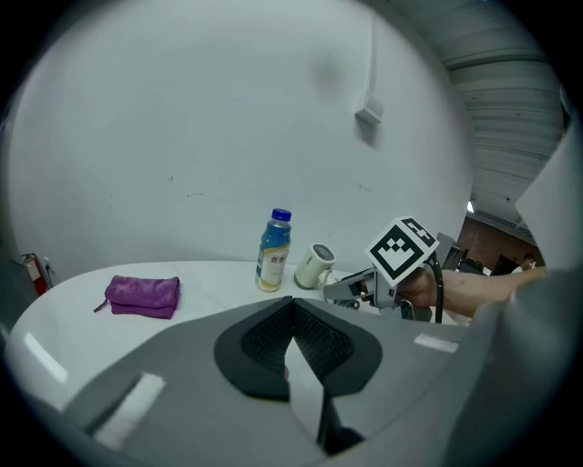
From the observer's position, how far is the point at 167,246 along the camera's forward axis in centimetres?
34.7

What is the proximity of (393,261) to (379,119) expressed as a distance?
47.8 centimetres

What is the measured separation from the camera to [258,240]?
420mm

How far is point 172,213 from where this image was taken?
32.5cm

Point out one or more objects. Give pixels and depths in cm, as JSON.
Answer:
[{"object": "dryer", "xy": [313, 265], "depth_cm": 32.3}]

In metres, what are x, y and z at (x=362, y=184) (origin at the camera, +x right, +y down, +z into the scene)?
(0.255, -0.170, 0.448)

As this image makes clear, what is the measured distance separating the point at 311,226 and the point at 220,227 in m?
0.285

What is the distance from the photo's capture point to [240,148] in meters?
0.321

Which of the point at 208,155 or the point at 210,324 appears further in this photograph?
the point at 208,155

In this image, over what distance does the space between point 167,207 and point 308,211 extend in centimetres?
42.8

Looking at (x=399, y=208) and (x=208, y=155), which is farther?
(x=399, y=208)

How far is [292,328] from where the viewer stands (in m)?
0.098

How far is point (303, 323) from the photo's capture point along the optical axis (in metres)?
0.088

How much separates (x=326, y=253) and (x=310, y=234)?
0.133m

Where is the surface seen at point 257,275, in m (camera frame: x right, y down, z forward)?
(-0.083, 0.107, 0.326)

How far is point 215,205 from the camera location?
0.354 m

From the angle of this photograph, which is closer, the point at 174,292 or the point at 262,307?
the point at 262,307

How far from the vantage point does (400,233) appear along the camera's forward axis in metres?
0.155
